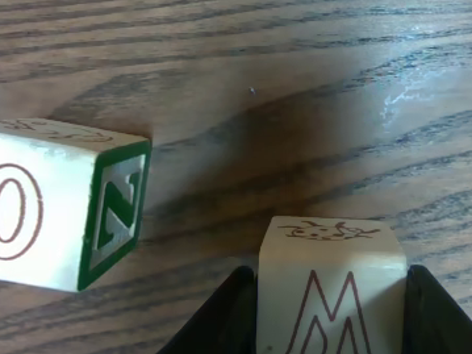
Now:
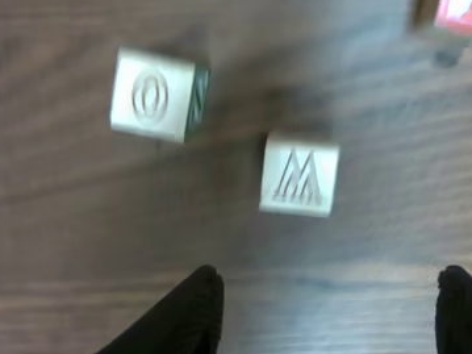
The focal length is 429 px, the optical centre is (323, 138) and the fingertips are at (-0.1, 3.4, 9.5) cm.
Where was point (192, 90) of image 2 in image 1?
[94, 196]
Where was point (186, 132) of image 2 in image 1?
[84, 271]
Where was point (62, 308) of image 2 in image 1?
out of view
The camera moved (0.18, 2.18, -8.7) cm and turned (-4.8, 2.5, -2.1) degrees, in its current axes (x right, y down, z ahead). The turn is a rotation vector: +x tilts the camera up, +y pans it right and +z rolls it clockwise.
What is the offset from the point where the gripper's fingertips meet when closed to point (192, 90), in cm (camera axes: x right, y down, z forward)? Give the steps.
In image 1: (94, 196)
Lens distortion: small
Corrected for the turn = (94, 196) rotated by (4.8, -2.5, 2.1) degrees = (70, 152)
Shift in x = 70 - 192 = -122 px
Pixels from centre = 70 - 323 = -253 px
Depth = (focal length × move right - pixels from centre × move ahead) / shift = (429 × 0.18 - (-253) × (-8.7)) / (-122) = (77.22 - 2201.1) / (-122) = -2123.88 / (-122) = 17.4 cm
Right of the camera = (x - centre x) × depth / focal length = (192 - 323) × 17.4 / 429 = -5.3 cm
Down from the camera = (y - centre y) × depth / focal length = (90 - 138) × 17.4 / 429 = -1.9 cm
Offset = (right, down, depth) - fingertips = (-5.3, -1.9, 17.4) - (-0.1, 3.4, 9.5) = (-5.2, -5.3, 7.9) cm
Between the fingers? no
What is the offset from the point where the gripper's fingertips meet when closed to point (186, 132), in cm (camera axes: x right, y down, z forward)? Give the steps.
In image 1: (84, 271)
Lens distortion: small
Corrected for the turn = (84, 271) rotated by (4.8, -2.5, 2.1) degrees = (60, 226)
Shift in x = 60 - 186 = -126 px
Pixels from centre = 60 - 323 = -263 px
Depth = (focal length × move right - pixels from centre × move ahead) / shift = (429 × 0.18 - (-263) × (-8.7)) / (-126) = (77.22 - 2288.1) / (-126) = -2210.88 / (-126) = 17.5 cm
Right of the camera = (x - centre x) × depth / focal length = (186 - 323) × 17.5 / 429 = -5.6 cm
Down from the camera = (y - centre y) × depth / focal length = (132 - 138) × 17.5 / 429 = -0.2 cm
Offset = (right, down, depth) - fingertips = (-5.6, -0.2, 17.5) - (-0.1, 3.4, 9.5) = (-5.5, -3.6, 8.0) cm
Between the fingers? no
